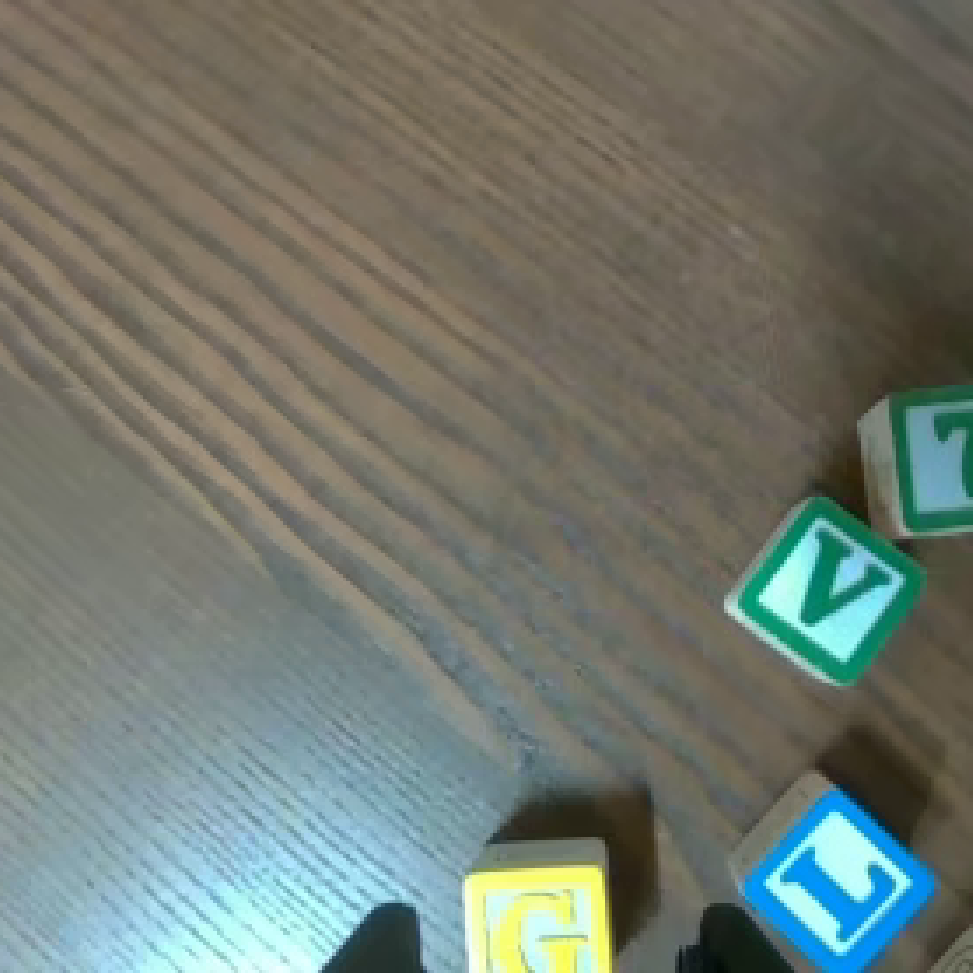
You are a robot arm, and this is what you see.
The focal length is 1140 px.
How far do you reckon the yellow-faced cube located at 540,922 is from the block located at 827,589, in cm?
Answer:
roughly 9.3cm
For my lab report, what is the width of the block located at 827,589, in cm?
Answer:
roughly 3.1cm
